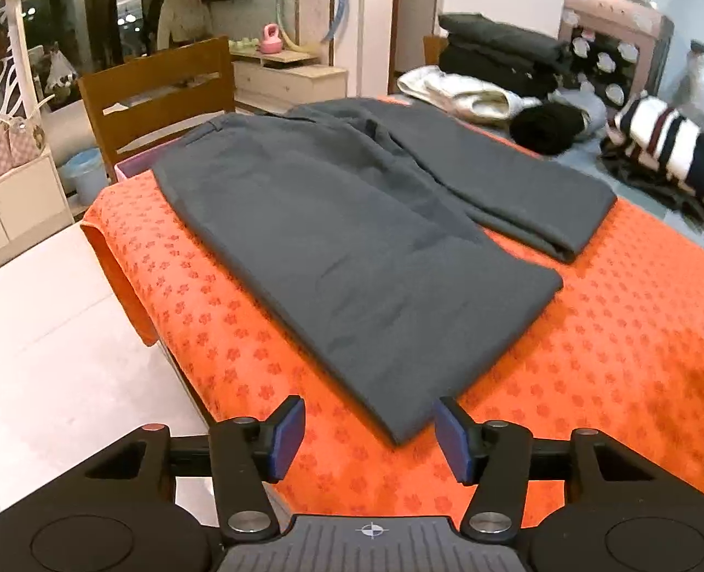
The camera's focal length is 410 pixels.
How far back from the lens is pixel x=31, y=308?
55 inches
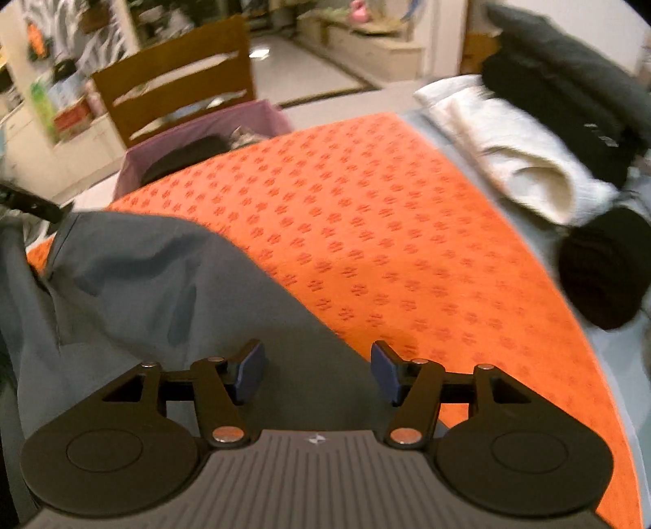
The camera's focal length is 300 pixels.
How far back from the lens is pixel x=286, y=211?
12 inches
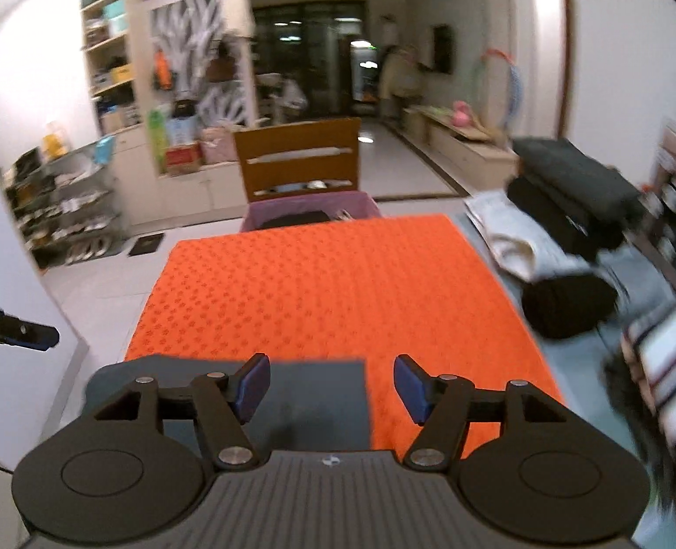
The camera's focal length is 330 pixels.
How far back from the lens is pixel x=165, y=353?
17 inches
